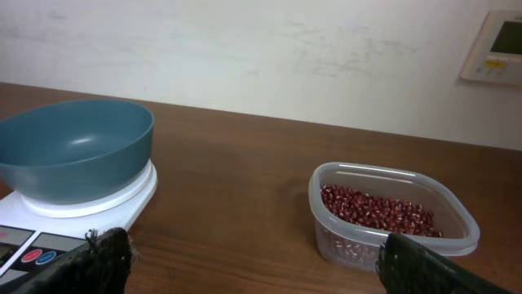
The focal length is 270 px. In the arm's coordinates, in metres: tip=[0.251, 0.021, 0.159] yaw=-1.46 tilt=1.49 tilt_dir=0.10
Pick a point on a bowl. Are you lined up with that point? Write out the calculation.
Bowl: pixel (77, 143)
Where the gripper would land, going straight down: below the image
Error right in the image ~ -0.247 m
Error up in the image ~ 0.254 m
Image right, in the arm's axes = (cos(yaw), sin(yaw)) = (cos(-1.46), sin(-1.46)) = (0.111, -0.994)
Image up, in the arm's axes = (-sin(yaw), cos(yaw)) = (0.994, 0.111)
Move = error right * image right + error up * image up = -0.247 * (0.111, -0.994) + 0.254 * (0.994, 0.111) = (0.225, 0.274) m
New position = tip + move = (0.251, 0.021) + (0.225, 0.274) = (0.476, 0.295) m
Distance to move = sqrt(0.225**2 + 0.274**2) = 0.355 m
Lined up (within 0.02 m)? 0.355 >= 0.02, so no
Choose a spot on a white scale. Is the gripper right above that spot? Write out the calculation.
White scale: pixel (57, 221)
Where the gripper would land, going straight down: below the image
Error right in the image ~ -0.205 m
Error up in the image ~ 0.138 m
Image right, in the arm's axes = (cos(yaw), sin(yaw)) = (cos(-1.46), sin(-1.46)) = (0.111, -0.994)
Image up, in the arm's axes = (-sin(yaw), cos(yaw)) = (0.994, 0.111)
Move = error right * image right + error up * image up = -0.205 * (0.111, -0.994) + 0.138 * (0.994, 0.111) = (0.114, 0.219) m
New position = tip + move = (0.251, 0.021) + (0.114, 0.219) = (0.365, 0.240) m
Distance to move = sqrt(0.114**2 + 0.219**2) = 0.247 m
Lined up (within 0.02 m)? 0.247 >= 0.02, so no
